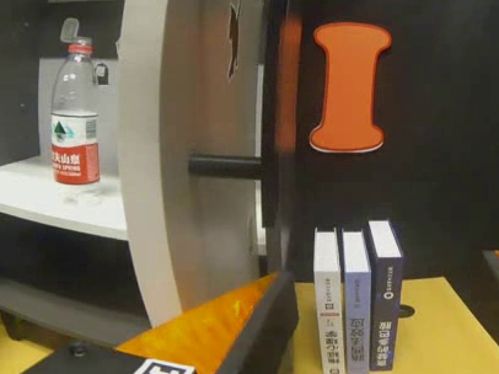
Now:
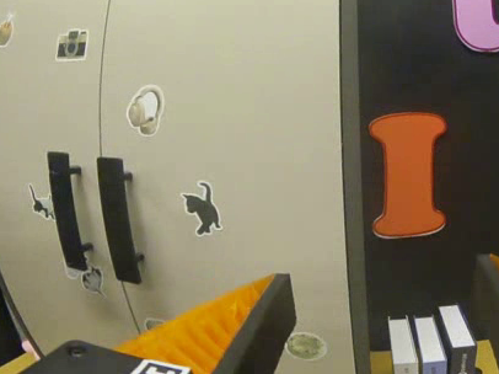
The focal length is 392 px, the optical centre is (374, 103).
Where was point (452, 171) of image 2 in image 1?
[393, 88]
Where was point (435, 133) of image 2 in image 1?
[380, 47]
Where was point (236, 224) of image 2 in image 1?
hidden
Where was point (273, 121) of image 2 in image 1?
out of view
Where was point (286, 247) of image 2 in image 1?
hidden
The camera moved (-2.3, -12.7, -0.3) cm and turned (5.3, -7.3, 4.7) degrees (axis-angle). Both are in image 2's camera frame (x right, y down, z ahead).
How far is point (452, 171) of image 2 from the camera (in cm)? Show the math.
Match in image 1: (393, 88)
Lens distortion: too large to triangulate
Estimated depth ≈ 78.9 cm
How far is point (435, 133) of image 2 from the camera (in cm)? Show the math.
Match in image 1: (380, 47)
Lens distortion: too large to triangulate
Estimated depth ≈ 77.7 cm
